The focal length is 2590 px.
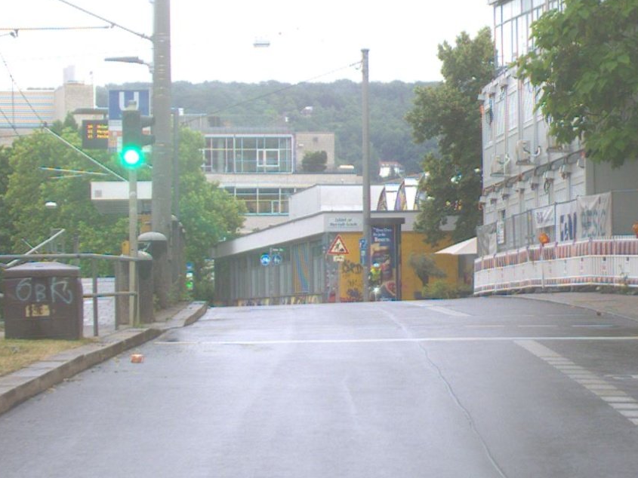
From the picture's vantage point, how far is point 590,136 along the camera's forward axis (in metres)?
51.5

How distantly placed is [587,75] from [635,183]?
5.53m

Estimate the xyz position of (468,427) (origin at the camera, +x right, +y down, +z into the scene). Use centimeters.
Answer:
(103, 129, 1777)

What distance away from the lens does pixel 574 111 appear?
51944 mm

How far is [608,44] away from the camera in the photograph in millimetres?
49266

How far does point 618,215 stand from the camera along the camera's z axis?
52.7 meters

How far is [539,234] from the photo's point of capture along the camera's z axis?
65.0 m

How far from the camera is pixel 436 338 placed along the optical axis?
99.0ft

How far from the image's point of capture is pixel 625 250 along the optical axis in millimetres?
51309

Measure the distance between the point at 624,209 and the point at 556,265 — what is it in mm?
8446

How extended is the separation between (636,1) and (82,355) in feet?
91.5

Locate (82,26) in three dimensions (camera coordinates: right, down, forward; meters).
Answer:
(-4.13, -3.70, 45.46)

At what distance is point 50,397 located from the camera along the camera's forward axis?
19.2 meters

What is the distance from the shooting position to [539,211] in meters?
64.8

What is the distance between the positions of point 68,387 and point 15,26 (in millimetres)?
25915

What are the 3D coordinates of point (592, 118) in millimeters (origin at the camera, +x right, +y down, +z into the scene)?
(5439, -2375, 51266)
